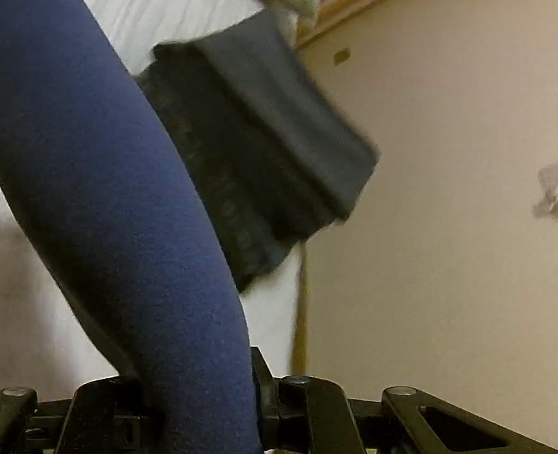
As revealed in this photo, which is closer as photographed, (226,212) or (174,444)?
(174,444)

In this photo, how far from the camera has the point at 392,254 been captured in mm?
1685

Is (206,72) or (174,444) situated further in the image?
(206,72)

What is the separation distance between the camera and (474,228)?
1.515m

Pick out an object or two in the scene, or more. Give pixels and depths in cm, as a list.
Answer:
- folded dark grey garment (262,139): 60.1 cm
- cream floor (498,88): 159.9 cm

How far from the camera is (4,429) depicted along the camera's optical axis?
6.6 centimetres

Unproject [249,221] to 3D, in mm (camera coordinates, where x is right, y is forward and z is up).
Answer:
(-39, 639, 8)

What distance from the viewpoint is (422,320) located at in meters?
1.523

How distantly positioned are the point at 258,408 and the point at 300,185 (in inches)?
20.88

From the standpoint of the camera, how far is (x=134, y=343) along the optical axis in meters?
0.096

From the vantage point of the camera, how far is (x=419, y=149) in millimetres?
1747

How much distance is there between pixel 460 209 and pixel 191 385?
1611mm

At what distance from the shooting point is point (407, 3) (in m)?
1.989

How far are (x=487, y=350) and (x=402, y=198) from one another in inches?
25.18

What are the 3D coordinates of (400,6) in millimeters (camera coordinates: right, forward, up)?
(590, 2012, 1011)

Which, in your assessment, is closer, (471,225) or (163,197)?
(163,197)

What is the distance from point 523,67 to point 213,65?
146.2cm

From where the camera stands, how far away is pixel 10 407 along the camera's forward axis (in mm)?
74
